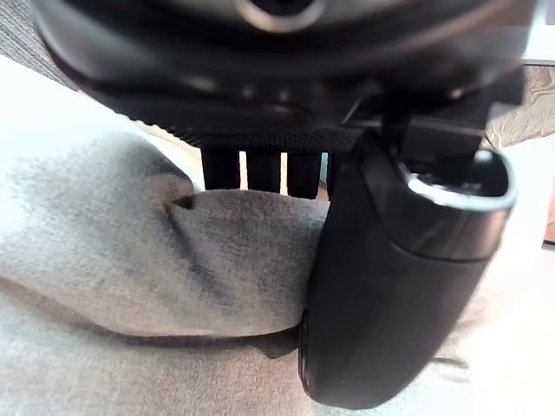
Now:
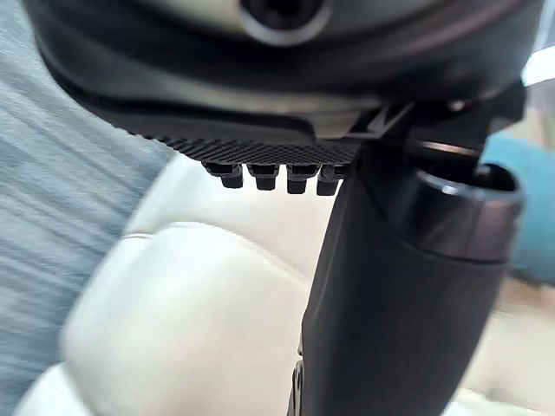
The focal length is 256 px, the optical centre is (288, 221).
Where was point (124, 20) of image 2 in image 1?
on the gripper
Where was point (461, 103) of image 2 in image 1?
on the gripper
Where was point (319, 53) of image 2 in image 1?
on the gripper
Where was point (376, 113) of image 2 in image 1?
on the gripper
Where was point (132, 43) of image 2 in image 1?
on the gripper
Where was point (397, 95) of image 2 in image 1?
on the gripper
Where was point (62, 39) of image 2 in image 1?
on the gripper
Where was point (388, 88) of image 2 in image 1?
on the gripper
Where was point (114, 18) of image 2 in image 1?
on the gripper
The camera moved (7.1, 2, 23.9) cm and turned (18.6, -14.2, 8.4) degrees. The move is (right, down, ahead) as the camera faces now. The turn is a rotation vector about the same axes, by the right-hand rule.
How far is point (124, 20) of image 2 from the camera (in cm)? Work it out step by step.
Match in image 1: it moves with the camera, so can't triangulate
Depth ≈ 3.7 cm
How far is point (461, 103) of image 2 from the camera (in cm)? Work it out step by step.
Match in image 1: it moves with the camera, so can't triangulate
Depth ≈ 4.5 cm
